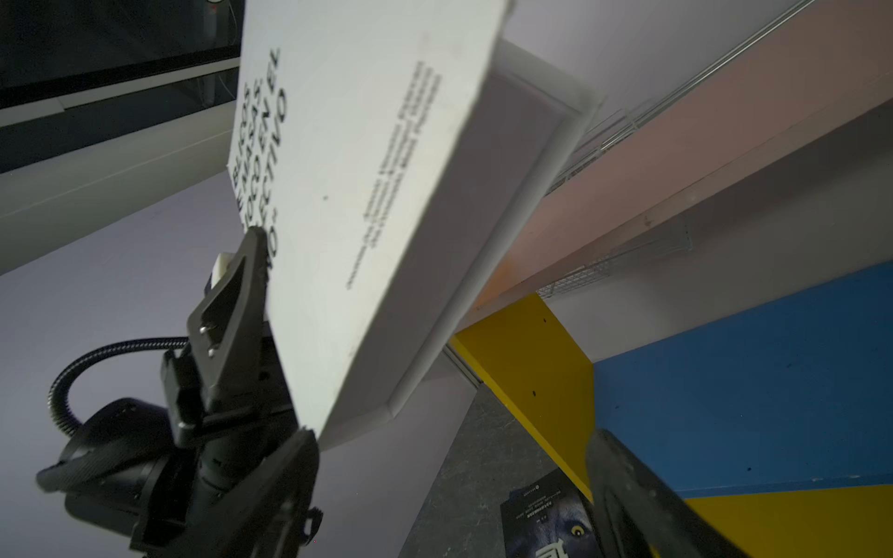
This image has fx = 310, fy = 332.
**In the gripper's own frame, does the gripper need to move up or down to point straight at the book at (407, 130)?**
Up.

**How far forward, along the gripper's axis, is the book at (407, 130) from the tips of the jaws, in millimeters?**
14 millimeters.

